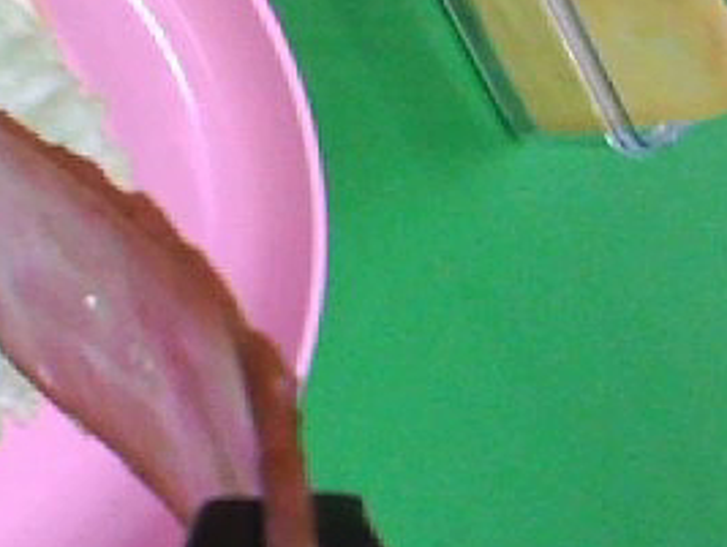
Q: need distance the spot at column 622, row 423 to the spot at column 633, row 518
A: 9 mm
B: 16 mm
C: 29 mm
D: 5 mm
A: C
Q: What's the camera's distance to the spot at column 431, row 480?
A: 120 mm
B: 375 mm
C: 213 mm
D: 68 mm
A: B
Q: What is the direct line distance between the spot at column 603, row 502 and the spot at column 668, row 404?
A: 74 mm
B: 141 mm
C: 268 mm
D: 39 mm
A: D
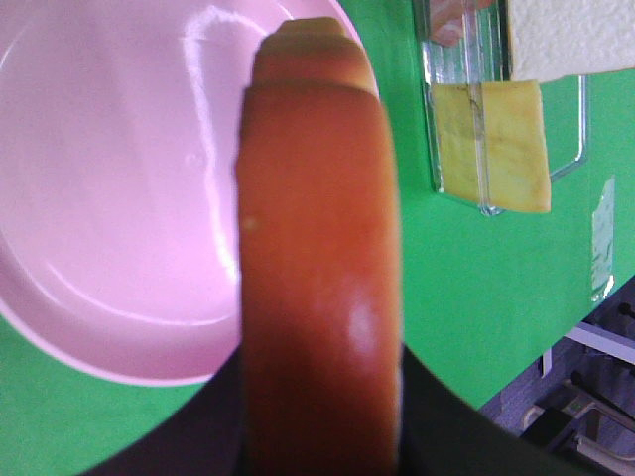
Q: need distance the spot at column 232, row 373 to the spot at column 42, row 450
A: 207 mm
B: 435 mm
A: A
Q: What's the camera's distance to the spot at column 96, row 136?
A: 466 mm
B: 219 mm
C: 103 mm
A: B
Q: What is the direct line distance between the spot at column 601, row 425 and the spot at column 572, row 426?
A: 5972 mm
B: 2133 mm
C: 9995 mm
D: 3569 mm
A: B
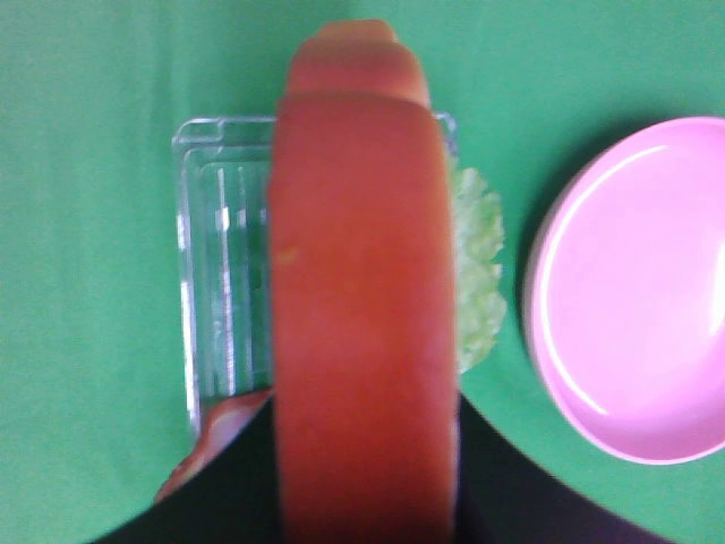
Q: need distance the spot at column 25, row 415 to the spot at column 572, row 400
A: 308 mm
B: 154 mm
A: A
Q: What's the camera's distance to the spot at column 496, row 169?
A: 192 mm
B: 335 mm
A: B
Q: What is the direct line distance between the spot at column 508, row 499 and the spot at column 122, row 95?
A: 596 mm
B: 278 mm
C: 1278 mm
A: B
